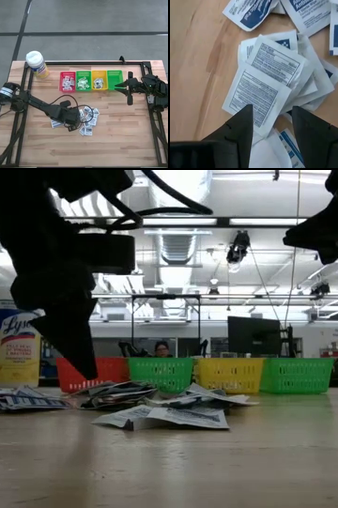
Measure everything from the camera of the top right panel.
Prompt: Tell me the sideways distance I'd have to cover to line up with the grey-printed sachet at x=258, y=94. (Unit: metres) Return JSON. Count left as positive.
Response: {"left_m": 0.011}

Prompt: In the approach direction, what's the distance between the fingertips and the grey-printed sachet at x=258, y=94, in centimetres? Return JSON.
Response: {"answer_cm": 1.9}

